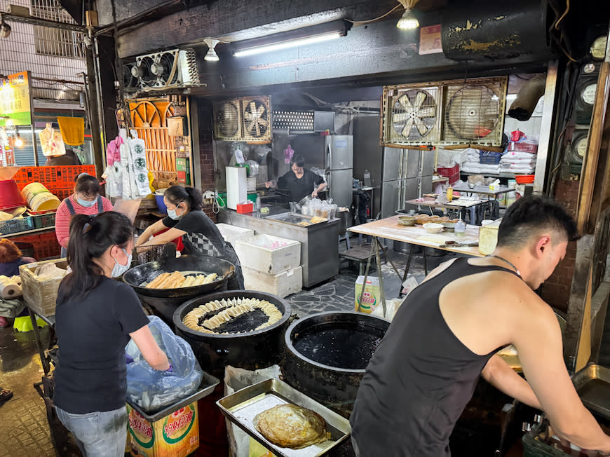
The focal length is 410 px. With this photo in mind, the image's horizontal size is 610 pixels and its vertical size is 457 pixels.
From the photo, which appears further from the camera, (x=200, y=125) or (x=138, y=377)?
(x=200, y=125)

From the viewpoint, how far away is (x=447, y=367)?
70.8 inches

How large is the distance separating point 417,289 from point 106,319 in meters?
1.74

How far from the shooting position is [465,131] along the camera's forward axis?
5.34 m

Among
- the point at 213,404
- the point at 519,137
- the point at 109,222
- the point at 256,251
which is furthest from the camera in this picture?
the point at 519,137

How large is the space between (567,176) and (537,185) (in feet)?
1.05

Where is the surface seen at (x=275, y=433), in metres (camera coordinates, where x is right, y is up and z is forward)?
(-0.18, -1.26, 2.49)

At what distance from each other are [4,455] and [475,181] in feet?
51.1

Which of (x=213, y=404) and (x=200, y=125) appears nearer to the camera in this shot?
(x=213, y=404)

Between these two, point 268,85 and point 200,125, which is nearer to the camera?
point 268,85

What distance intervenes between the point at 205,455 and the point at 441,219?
5526mm

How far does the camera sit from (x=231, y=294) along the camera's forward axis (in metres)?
4.22

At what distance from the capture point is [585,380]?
2770 millimetres

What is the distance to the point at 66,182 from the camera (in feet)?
29.2

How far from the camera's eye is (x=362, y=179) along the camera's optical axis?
1171cm

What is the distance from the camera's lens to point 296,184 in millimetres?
9594

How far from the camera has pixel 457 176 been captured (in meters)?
16.2

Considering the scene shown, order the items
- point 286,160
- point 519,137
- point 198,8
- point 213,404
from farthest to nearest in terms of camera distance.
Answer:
point 519,137 → point 286,160 → point 198,8 → point 213,404

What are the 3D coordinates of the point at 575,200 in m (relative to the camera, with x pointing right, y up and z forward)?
(3.04, 0.31, 4.55)

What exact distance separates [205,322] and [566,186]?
165 inches

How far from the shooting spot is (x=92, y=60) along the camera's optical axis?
7777 millimetres

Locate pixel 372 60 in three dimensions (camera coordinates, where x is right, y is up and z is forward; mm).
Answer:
(885, 2197, 5309)

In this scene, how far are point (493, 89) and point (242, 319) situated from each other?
13.3ft
